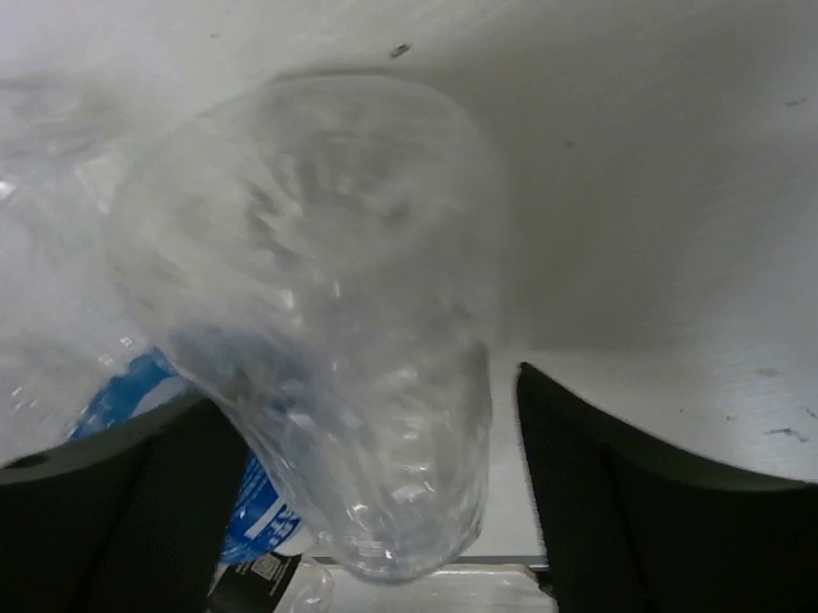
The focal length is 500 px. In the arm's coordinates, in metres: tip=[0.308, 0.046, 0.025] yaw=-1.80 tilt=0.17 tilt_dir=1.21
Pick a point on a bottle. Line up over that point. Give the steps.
Bottle: at (302, 242)
Where the gripper would land: (388, 369)
Error right in the picture ~ -0.018 m
Error up in the picture ~ 0.048 m
Picture right, in the arm's axes = (cos(yaw), sin(yaw)) = (cos(-1.80), sin(-1.80)) = (-0.227, -0.974)
Picture up, in the arm's axes = (-sin(yaw), cos(yaw)) = (0.974, -0.227)
Move = error right * picture right + error up * picture up = -0.018 * (-0.227, -0.974) + 0.048 * (0.974, -0.227) = (0.051, 0.007) m
Target = tip + move = (0.308, 0.046) + (0.051, 0.007) = (0.359, 0.053) m
Length of the move = sqrt(0.051**2 + 0.007**2) = 0.051 m
Lined up to begin with (within 0.02 m)? 0.051 >= 0.02, so no
